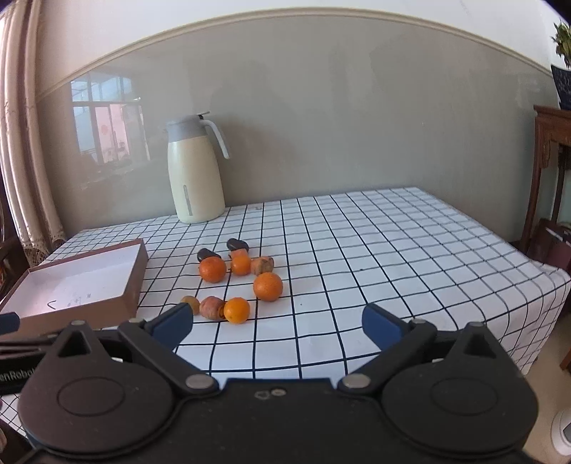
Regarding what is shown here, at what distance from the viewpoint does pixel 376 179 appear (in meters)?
0.740

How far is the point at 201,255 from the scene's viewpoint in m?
0.428

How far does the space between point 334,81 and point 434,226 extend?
464mm

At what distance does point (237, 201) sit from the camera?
2.474 ft

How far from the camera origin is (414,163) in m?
0.720

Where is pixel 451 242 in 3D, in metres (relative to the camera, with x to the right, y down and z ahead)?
(0.317, 0.001, 0.418)

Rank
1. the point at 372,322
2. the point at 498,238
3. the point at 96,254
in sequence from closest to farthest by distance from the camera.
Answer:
the point at 372,322, the point at 498,238, the point at 96,254

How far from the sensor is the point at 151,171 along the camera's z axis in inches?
27.92

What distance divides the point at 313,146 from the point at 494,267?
0.545m

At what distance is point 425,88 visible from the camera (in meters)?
0.623

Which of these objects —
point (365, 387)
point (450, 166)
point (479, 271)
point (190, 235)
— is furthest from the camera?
point (450, 166)

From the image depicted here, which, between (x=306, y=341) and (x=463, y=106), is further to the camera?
(x=463, y=106)

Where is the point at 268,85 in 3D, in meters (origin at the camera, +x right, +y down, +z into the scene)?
(-0.032, -0.422, 0.627)

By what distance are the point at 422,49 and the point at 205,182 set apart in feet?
2.514

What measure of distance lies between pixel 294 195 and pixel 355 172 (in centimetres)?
19.2

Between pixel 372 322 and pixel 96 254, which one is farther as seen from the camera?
pixel 96 254

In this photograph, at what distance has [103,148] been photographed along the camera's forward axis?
666mm

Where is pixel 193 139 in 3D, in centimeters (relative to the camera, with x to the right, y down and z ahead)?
(-20.7, -24.7, 58.0)

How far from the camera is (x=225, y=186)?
2.418ft

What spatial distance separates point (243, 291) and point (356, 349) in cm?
18.6

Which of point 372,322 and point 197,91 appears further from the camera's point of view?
point 197,91

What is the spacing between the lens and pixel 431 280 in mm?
338

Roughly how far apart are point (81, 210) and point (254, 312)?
0.803 m
